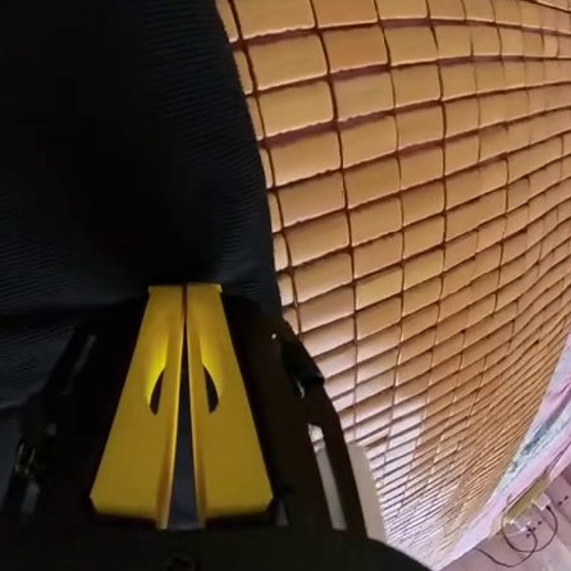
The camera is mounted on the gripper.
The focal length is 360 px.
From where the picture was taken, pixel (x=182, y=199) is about 132 millimeters away.
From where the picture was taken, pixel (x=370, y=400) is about 262 millimeters away.
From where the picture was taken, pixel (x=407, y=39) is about 160 millimeters away.
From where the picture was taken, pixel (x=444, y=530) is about 589 millimeters away.
